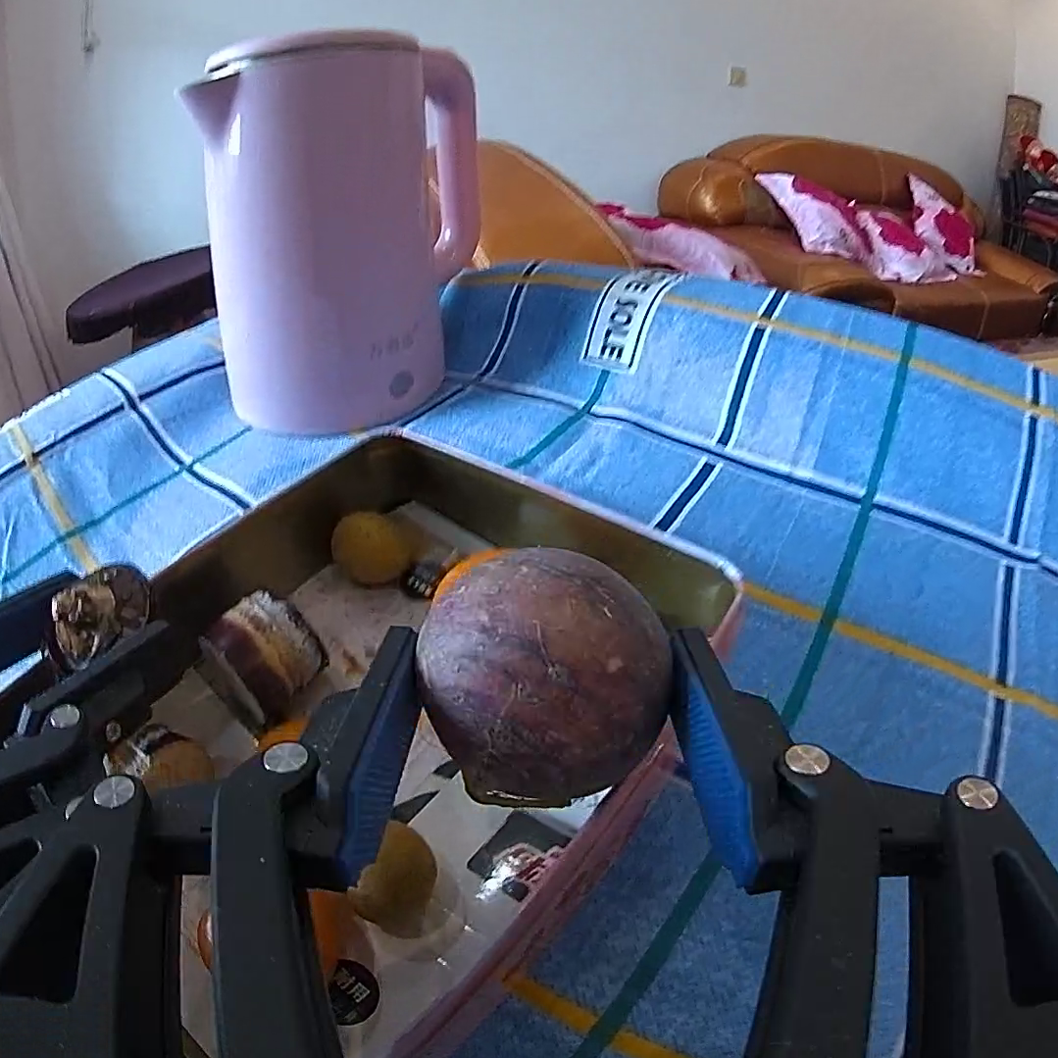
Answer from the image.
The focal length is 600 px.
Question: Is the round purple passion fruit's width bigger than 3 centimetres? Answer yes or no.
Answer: Yes.

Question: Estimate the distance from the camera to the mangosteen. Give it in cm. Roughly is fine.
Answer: Its depth is about 12 centimetres.

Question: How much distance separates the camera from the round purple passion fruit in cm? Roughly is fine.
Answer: About 9 centimetres from the camera.

